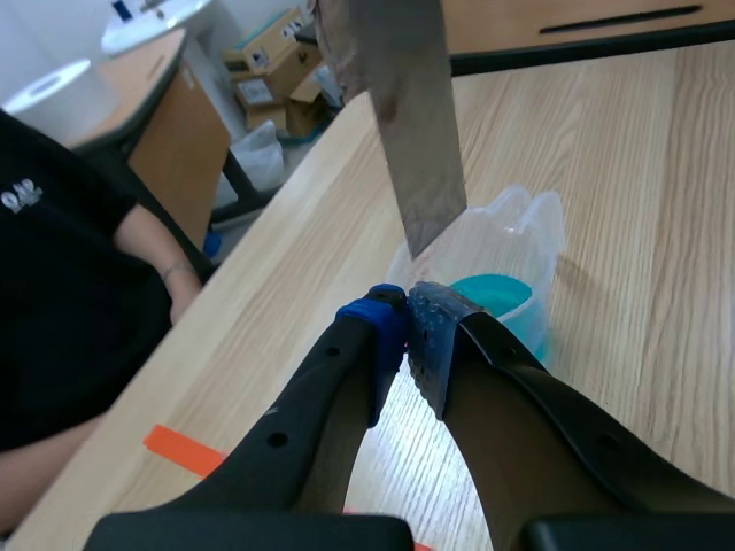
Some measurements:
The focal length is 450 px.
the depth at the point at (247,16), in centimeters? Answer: 208.2 cm
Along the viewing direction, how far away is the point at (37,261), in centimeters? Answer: 53.2 cm
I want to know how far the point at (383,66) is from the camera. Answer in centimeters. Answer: 14.6 cm
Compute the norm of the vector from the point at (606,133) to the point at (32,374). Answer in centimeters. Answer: 65.1 cm
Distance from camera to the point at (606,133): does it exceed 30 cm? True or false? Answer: true
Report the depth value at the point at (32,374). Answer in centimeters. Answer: 50.0 cm
